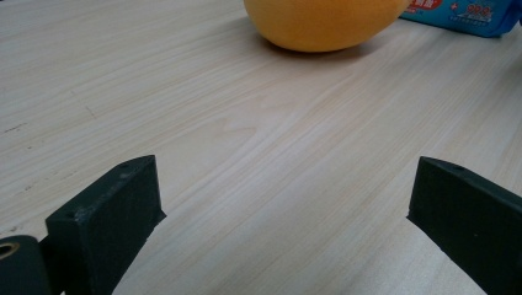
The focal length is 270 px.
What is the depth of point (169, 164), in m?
0.165
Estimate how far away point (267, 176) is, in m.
0.162
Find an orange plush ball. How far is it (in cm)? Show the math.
Position in the image: (309, 26)
Edges: (255, 25), (388, 25)
Size in pixels = 388 − 255 = 133 px
True size ≈ 11.7 cm
Depth = focal length × true size / size in pixels = 270 × 11.7 / 133 = 23.8 cm
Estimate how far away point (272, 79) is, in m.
0.229
